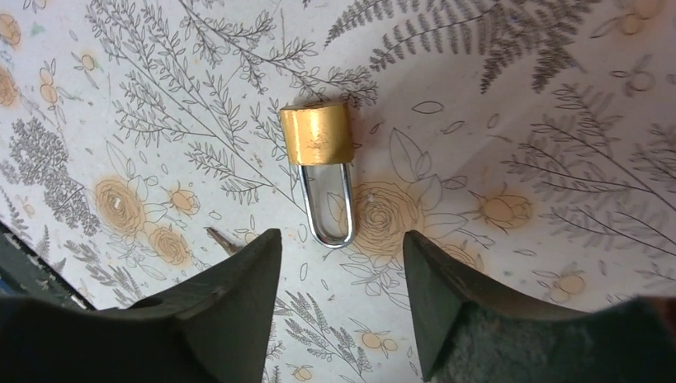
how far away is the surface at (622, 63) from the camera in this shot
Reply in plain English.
The distance from the camera to the surface at (622, 63) comes out to 120 mm.

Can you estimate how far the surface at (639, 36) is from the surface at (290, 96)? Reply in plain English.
The actual distance between the surface at (290, 96) and the surface at (639, 36) is close to 132 mm.

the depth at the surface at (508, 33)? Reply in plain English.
Seen from the camera, the surface at (508, 33) lies at a depth of 128 mm.

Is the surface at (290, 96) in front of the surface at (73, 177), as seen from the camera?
Yes.

